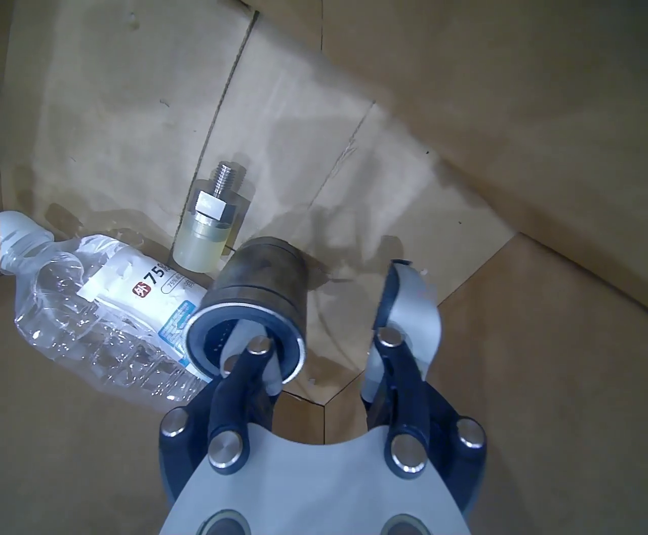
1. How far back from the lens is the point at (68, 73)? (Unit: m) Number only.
0.110
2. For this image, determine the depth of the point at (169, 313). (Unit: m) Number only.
0.150
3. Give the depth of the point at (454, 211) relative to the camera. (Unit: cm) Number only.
14.3
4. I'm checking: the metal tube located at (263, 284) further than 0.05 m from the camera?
Yes.
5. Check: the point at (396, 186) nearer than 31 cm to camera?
Yes.
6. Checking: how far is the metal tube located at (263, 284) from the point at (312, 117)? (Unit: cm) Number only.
8.9
